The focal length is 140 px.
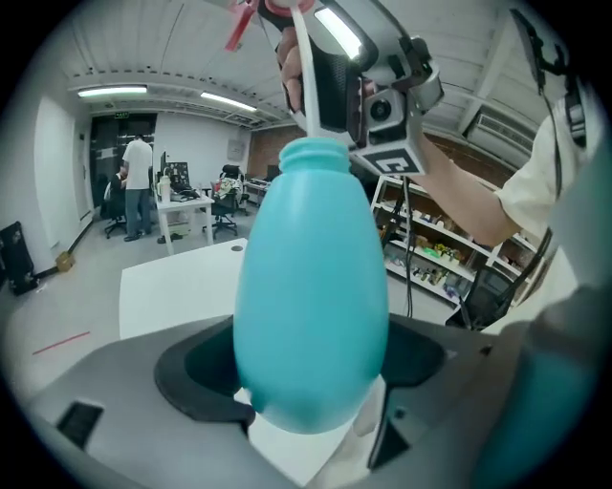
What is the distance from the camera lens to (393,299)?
5.918 ft

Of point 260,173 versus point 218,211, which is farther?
point 260,173

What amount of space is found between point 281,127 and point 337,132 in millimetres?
5031

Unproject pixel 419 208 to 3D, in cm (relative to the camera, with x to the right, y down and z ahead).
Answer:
(199.0, -62.4, 209.6)

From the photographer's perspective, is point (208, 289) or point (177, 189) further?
point (177, 189)

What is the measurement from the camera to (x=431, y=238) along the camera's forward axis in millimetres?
2123

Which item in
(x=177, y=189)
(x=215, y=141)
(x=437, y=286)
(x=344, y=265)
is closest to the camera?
(x=344, y=265)

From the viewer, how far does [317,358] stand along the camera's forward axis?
0.06 m

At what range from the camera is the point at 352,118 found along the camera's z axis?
93mm

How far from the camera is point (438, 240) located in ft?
6.78

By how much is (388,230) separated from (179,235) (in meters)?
3.02

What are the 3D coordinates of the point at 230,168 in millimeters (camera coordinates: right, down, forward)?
(-1364, -1404, 2319)

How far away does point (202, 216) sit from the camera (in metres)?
3.02

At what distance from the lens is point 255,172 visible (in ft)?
15.15

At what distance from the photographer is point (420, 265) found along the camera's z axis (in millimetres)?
2246

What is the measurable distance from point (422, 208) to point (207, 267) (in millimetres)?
2967

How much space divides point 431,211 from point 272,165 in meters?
3.93

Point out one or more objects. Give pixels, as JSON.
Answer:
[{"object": "white shirt", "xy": [140, 181]}]
